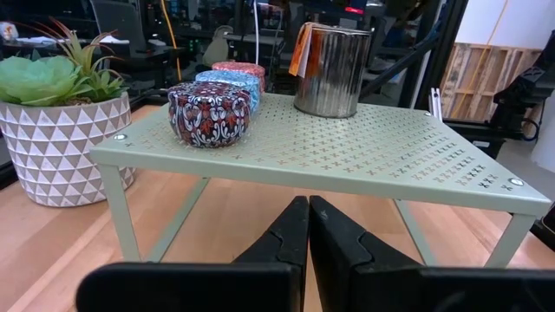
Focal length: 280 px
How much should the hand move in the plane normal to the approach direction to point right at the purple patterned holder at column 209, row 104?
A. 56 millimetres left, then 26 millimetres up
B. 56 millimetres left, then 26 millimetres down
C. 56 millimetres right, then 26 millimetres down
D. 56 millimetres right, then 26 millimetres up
A. 56 millimetres left, then 26 millimetres up

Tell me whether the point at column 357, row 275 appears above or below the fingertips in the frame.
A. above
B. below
B. below

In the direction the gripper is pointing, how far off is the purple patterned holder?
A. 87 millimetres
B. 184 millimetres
A. 87 millimetres

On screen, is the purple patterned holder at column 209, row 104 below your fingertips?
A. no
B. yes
A. no

